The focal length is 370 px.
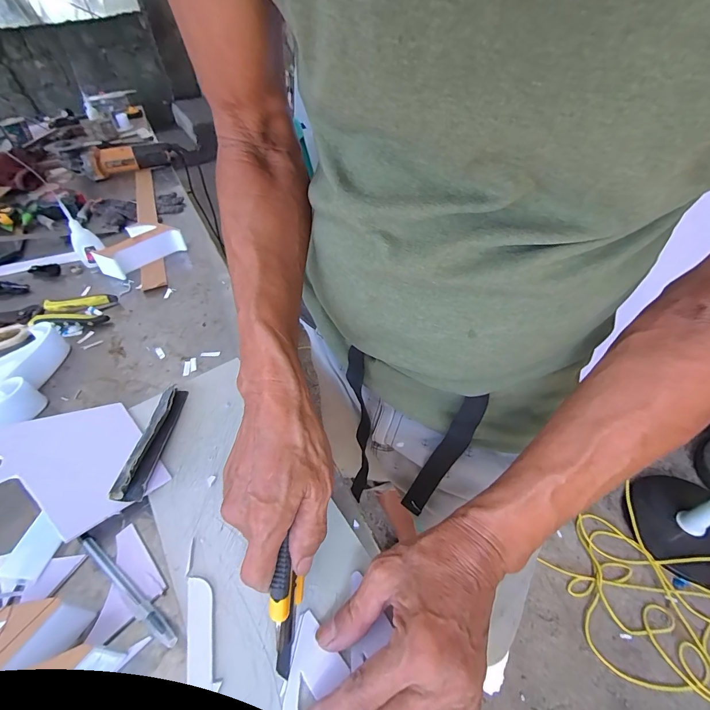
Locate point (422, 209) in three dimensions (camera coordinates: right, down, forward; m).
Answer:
(0.041, -0.088, 0.225)

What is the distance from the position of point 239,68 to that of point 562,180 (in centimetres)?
22.3

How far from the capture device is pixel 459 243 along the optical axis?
0.218m

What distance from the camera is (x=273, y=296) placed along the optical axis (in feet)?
0.922

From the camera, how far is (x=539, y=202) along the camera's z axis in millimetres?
211

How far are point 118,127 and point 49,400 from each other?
1246 mm

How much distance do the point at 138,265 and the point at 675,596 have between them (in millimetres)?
1370

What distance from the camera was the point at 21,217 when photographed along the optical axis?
797 millimetres

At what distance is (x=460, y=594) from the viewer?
0.227 meters

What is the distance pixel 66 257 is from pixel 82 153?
444 mm

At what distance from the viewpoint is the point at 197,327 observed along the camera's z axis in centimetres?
52.4

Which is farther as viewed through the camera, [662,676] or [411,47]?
[662,676]

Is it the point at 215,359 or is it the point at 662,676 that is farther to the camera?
the point at 662,676

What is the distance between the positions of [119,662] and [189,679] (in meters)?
0.056

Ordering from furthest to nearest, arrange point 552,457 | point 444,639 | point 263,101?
point 263,101 → point 552,457 → point 444,639

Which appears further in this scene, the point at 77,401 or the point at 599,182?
the point at 77,401

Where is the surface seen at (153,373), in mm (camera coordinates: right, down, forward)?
(-254, 23, 464)

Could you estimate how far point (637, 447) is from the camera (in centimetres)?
23.6

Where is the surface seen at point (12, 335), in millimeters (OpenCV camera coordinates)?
(-484, -27, 520)

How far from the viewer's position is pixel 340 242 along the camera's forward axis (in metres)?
0.276

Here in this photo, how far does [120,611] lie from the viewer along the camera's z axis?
0.921 ft

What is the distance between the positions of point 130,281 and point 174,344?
210mm

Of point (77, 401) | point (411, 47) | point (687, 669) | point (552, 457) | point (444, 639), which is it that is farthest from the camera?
point (687, 669)
